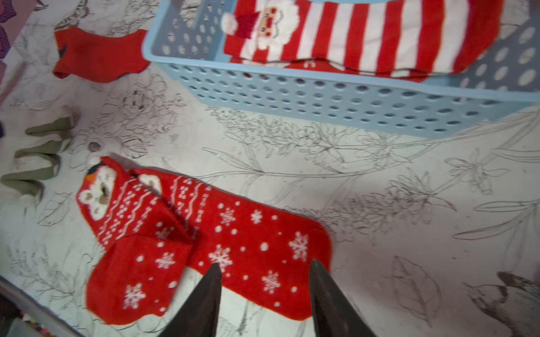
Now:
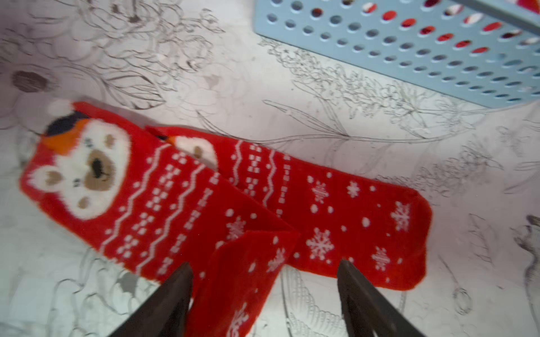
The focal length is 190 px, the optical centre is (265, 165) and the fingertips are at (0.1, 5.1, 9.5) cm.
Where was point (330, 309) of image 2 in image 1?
[229, 317]
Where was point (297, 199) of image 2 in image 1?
[208, 220]
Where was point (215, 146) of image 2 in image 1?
[161, 180]
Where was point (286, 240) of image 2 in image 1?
[173, 247]
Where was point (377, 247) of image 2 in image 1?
[270, 271]
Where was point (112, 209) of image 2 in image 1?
[105, 215]
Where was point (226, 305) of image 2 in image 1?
[119, 277]
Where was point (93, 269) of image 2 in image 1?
[97, 251]
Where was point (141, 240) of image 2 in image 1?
[113, 235]
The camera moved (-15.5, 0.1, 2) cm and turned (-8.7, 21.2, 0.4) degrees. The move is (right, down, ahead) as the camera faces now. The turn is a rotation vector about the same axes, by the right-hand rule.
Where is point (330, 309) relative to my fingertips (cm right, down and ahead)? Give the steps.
Same point in image 1: (229, 317)
Lens distortion: small
Corrected for the turn = (229, 317) rotated by (8.7, -21.2, -0.4) degrees = (157, 292)
Disparity in x = 157 − 330 = -173 px
Pixels from centre = 157 − 265 = -108 px
Depth = (focal length × move right − pixels from centre × move ahead) / disparity = (190 × (-15.5) − (-108) × 2) / (-173) = (-2945 − (-216)) / (-173) = -2729 / (-173) = 15.8 cm
Right of the camera ≈ 5.4 cm
Down from the camera ≈ 11.2 cm
From the fingertips = (right, down, depth) − fingertips = (5.4, 11.2, 15.8) − (0.1, 5.1, 9.5) = (5.3, 6.1, 6.3) cm
Between the fingers? no
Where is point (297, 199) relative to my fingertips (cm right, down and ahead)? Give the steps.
Same point in image 1: (208, 220)
Lens distortion: small
Corrected for the turn = (208, 220) rotated by (8.7, -21.2, -0.4) degrees = (122, 198)
Disparity in x = 122 − 297 = -175 px
Pixels from centre = 122 − 265 = -143 px
Depth = (focal length × move right − pixels from centre × move ahead) / disparity = (190 × (-15.5) − (-143) × 2) / (-175) = (-2945 − (-286)) / (-175) = -2659 / (-175) = 15.2 cm
Right of the camera ≈ 2.6 cm
Down from the camera ≈ 2.5 cm
From the fingertips = (right, down, depth) − fingertips = (2.6, 2.5, 15.2) − (0.1, 5.1, 9.5) = (2.5, -2.6, 5.7) cm
Between the fingers? no
